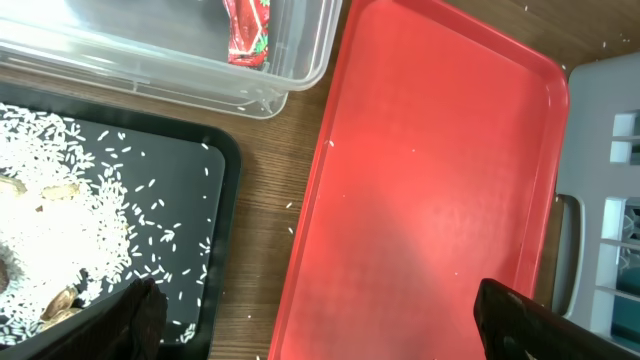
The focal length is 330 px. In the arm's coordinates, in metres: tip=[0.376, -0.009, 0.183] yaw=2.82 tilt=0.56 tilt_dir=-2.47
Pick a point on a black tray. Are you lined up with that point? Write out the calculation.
Black tray: pixel (225, 201)
Where the gripper would land: (246, 221)
Offset right in the image ≈ -0.018 m
Offset up in the image ≈ 0.017 m
Image right, in the arm's axes = (cos(yaw), sin(yaw)) = (cos(2.82), sin(2.82)) = (-0.949, 0.316)
Image up, in the arm's axes = (-sin(yaw), cos(yaw)) = (-0.316, -0.949)
Move = offset right × image right + offset up × image up = -0.018 × (-0.949, 0.316) + 0.017 × (-0.316, -0.949) = (0.012, -0.022) m
Target = tip + move = (0.376, -0.009) + (0.012, -0.022) = (0.388, -0.031) m
Distance to move = √(0.012² + (-0.022)²) = 0.025 m
Lined up (within 0.02 m)? 0.025 ≥ 0.02, so no
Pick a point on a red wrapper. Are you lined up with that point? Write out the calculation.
Red wrapper: pixel (247, 31)
Where the gripper would land: (246, 221)
Offset right in the image ≈ -0.004 m
Offset up in the image ≈ 0.154 m
Image right, in the arm's axes = (cos(yaw), sin(yaw)) = (cos(2.82), sin(2.82)) = (-0.949, 0.316)
Image up, in the arm's axes = (-sin(yaw), cos(yaw)) = (-0.316, -0.949)
Move = offset right × image right + offset up × image up = -0.004 × (-0.949, 0.316) + 0.154 × (-0.316, -0.949) = (-0.045, -0.147) m
Target = tip + move = (0.376, -0.009) + (-0.045, -0.147) = (0.331, -0.156) m
Distance to move = √((-0.045)² + (-0.147)²) = 0.154 m
Lined up (within 0.02 m)? 0.154 ≥ 0.02, so no
